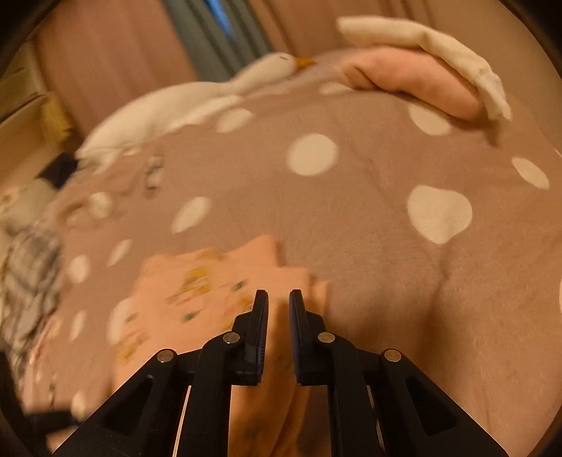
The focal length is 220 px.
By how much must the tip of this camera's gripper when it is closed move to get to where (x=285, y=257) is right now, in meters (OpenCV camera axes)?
(0.003, -0.022, 0.068)

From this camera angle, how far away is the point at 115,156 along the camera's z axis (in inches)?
17.87

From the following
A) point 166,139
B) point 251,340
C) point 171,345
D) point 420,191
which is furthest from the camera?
point 166,139

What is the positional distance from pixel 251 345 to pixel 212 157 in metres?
0.341

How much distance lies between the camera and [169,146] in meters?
0.391

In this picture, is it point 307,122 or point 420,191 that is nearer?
point 420,191

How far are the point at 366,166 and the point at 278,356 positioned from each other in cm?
22.0

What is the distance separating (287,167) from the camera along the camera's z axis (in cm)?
28.6

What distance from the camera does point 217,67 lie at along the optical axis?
0.782 meters

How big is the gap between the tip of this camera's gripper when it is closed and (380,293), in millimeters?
70

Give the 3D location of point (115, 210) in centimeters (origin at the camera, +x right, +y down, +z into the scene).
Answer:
(-40.0, -7.7, 41.0)

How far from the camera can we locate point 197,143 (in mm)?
362

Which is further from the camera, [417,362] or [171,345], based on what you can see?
[171,345]

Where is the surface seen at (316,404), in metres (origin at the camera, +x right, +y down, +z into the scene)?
(0.023, 0.101, 0.106)

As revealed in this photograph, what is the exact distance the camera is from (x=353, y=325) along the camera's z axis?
13.3 centimetres

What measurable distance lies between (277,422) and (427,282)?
0.433 ft

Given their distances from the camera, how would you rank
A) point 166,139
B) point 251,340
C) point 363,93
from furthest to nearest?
point 166,139 → point 363,93 → point 251,340

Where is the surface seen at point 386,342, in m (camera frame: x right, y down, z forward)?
(0.067, 0.064, 0.115)

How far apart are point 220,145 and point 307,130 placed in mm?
151

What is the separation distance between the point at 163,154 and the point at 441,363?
526 mm

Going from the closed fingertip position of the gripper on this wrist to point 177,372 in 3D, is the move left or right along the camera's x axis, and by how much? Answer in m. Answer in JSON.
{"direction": "left", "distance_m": 0.036}

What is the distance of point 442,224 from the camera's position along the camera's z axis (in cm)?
14.8

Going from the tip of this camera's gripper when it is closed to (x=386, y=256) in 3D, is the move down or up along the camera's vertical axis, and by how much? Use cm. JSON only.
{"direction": "up", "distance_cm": 2.6}

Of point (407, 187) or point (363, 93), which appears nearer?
point (407, 187)

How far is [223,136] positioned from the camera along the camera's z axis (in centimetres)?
34.3

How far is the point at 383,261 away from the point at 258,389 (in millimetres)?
126

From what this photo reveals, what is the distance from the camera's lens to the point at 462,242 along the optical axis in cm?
12.9
